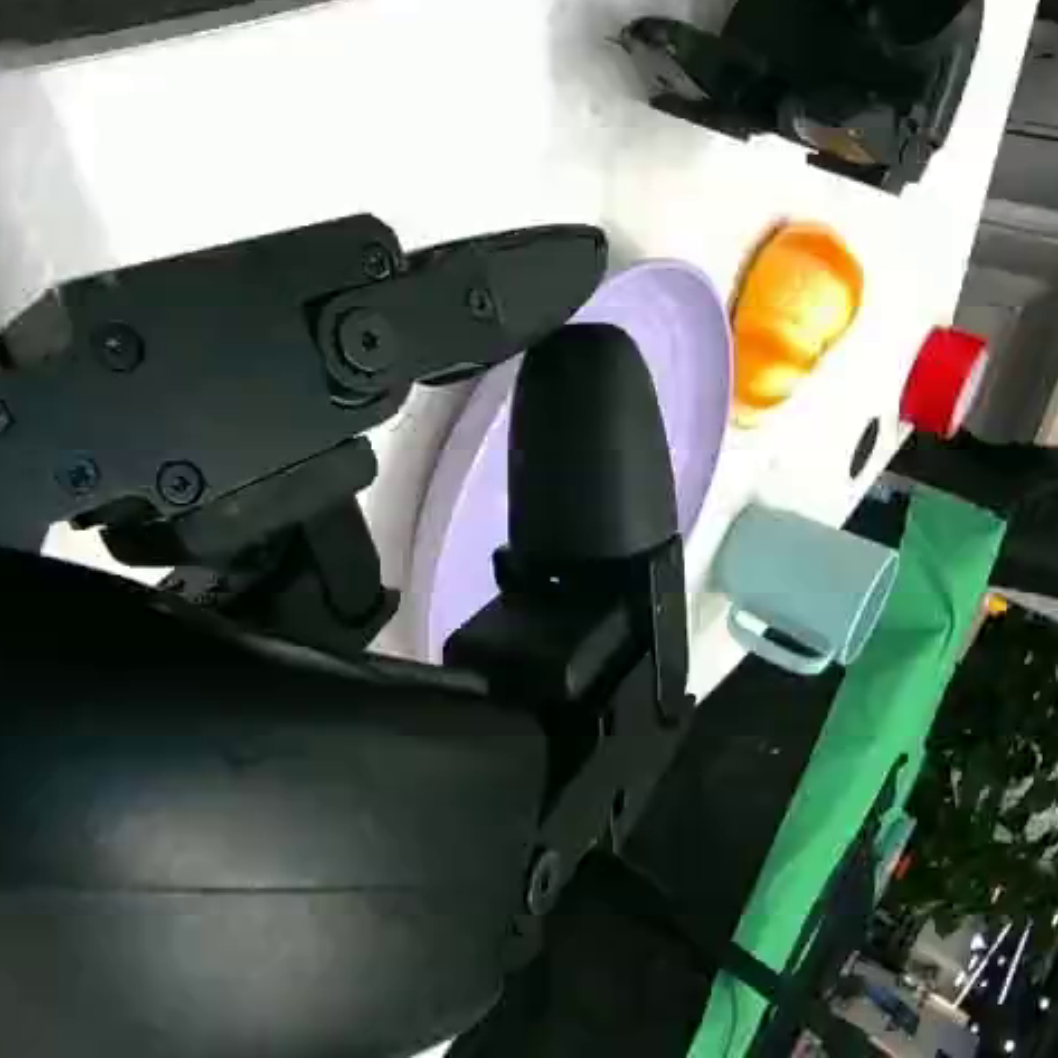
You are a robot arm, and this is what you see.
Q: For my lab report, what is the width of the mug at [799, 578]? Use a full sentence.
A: The span of the mug at [799, 578] from edge to edge is 114 mm.
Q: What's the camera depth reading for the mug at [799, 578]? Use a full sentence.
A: Measured from the camera, the mug at [799, 578] is 535 mm away.
